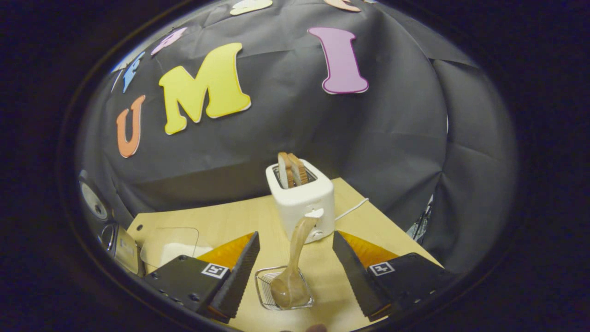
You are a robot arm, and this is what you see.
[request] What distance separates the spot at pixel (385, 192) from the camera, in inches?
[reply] Estimated at 20.8 in.
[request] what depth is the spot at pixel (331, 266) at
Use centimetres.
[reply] 25.8 cm or so.
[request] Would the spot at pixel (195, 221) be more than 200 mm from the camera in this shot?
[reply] Yes
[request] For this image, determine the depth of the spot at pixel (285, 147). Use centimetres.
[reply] I'd estimate 44.7 cm.
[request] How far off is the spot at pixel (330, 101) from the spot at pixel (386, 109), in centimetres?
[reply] Somewhere around 21.0 cm.
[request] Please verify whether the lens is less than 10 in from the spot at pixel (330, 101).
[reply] No
